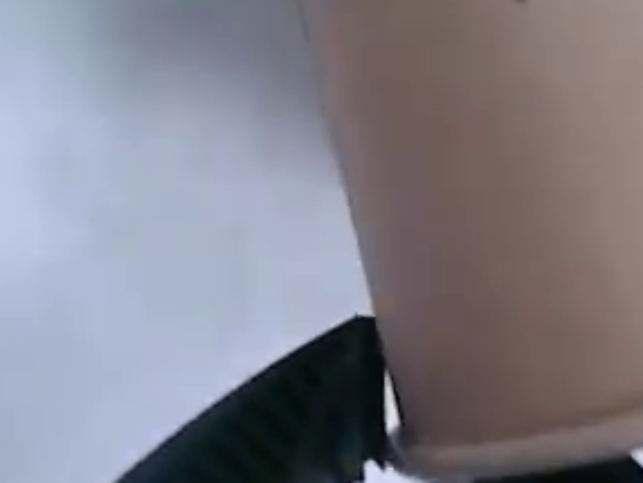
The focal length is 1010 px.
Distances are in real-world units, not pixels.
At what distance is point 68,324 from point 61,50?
1.83 inches

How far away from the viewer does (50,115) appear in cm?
16.5

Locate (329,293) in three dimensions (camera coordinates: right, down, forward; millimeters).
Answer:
(1, 9, 174)

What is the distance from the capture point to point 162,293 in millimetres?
175

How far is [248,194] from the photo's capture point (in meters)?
0.17

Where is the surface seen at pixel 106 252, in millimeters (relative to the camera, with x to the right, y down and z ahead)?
(-35, 2, 173)

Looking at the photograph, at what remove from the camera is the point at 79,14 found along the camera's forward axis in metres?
0.16

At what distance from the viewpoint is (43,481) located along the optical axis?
0.615ft

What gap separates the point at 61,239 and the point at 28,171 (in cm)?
1.2

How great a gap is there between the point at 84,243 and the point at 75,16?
37 millimetres

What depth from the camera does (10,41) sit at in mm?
160

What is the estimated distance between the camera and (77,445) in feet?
0.61

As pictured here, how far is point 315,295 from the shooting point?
17.5cm
